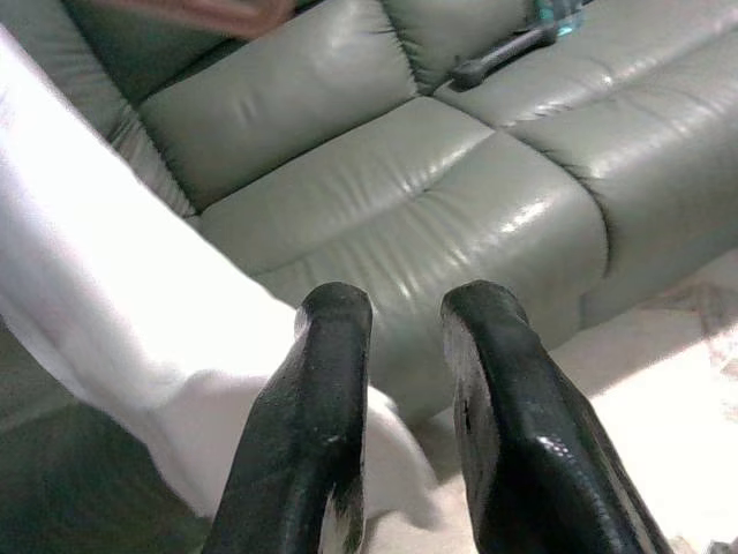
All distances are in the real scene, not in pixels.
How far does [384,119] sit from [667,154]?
18.77 inches

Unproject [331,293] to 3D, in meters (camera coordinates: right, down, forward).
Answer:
(-0.008, 0.003, 0.093)

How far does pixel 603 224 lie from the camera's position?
0.624 meters

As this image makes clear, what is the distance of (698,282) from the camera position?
89.0cm

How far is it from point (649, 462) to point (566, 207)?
43.6 centimetres

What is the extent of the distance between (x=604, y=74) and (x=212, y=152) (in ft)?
2.294

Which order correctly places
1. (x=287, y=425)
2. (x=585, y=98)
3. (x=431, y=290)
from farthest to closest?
(x=585, y=98), (x=431, y=290), (x=287, y=425)

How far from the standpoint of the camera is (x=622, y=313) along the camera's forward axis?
817mm

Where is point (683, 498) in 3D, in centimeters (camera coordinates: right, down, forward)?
(45.7, 32.4, 68.8)

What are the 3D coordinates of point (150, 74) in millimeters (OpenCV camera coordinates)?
(-412, -376, 861)

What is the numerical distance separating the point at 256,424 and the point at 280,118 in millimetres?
891

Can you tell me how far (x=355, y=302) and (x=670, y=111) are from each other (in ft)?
2.354

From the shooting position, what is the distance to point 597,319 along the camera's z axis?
2.600ft

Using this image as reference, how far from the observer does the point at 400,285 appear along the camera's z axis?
59.9cm

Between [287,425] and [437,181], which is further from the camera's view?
[437,181]

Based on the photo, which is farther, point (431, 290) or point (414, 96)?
point (414, 96)

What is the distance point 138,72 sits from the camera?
33.62 inches

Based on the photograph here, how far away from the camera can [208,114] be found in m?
0.874

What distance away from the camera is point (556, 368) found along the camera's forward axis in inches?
2.77

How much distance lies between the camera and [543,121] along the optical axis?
28.91 inches

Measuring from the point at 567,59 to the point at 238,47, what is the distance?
603 mm

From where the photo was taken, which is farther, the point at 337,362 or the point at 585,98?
the point at 585,98

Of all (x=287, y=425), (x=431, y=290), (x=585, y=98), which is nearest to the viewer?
(x=287, y=425)
